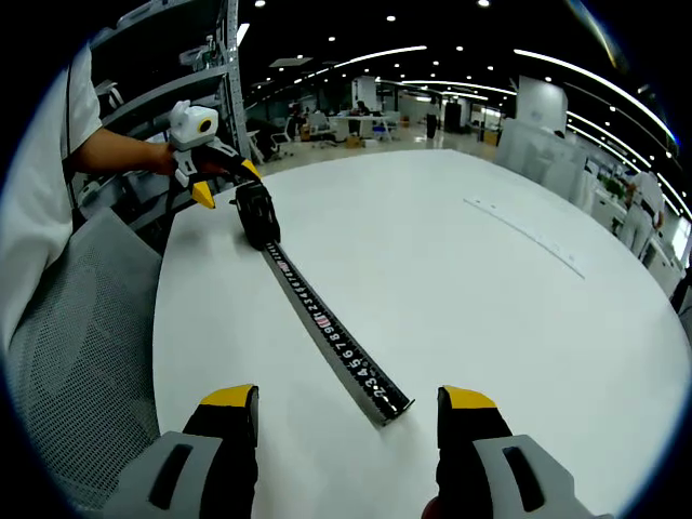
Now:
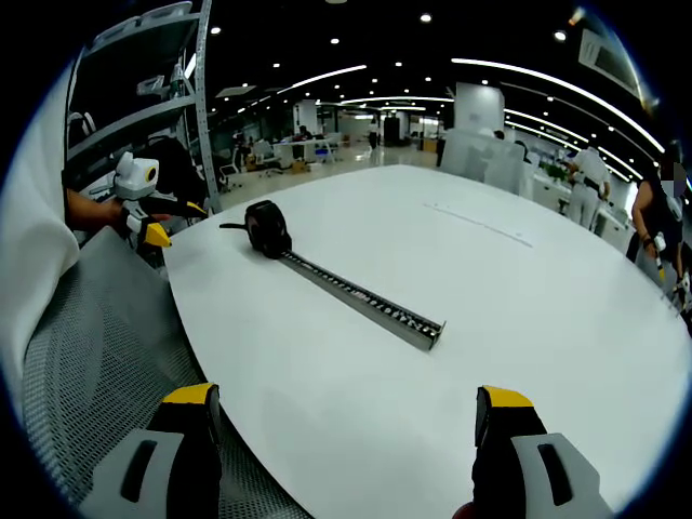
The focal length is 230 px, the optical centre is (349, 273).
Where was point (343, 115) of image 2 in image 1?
[404, 95]
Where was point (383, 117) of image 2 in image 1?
[444, 101]
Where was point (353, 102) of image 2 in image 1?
[413, 83]
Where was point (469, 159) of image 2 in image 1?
[528, 157]
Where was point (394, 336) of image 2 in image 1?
[345, 395]
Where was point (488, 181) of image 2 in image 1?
[546, 184]
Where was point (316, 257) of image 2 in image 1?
[302, 257]
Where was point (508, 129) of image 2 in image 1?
[569, 132]
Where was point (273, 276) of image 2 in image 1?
[250, 271]
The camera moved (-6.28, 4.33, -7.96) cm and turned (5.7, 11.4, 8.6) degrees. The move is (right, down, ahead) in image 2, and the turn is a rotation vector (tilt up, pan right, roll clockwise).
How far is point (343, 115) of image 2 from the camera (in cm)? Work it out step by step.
In image 1: (404, 95)
Lens distortion: too large to triangulate
Estimated depth ≈ 513.1 cm
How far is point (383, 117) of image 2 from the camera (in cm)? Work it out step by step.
In image 1: (444, 101)
Lens distortion: too large to triangulate
Estimated depth ≈ 502.4 cm
